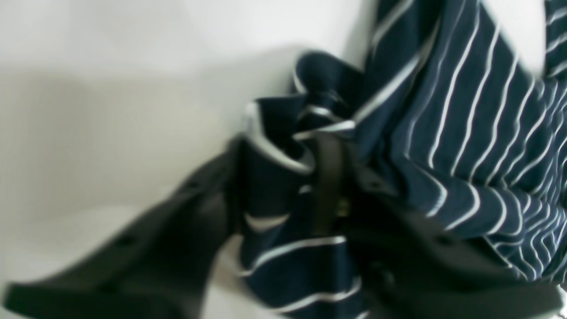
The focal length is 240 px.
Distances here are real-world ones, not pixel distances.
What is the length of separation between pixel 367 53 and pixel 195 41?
82 millimetres

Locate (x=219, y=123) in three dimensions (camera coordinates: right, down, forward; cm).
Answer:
(-3.1, -1.8, 11.0)

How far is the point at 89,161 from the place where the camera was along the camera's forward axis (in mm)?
91

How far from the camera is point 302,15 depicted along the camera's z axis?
0.114 m

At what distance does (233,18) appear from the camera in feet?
0.336

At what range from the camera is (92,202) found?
0.094 metres

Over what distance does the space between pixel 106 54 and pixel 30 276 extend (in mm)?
92

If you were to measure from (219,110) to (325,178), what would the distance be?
57mm

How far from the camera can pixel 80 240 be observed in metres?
0.096

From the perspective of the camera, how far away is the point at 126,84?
91 millimetres

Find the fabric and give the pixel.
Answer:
[478, 133]

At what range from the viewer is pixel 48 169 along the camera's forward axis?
86 mm

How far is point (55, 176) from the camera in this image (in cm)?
8.7

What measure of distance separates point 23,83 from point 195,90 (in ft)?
0.182

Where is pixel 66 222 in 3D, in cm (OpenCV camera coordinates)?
(-8.6, 2.3, 9.2)
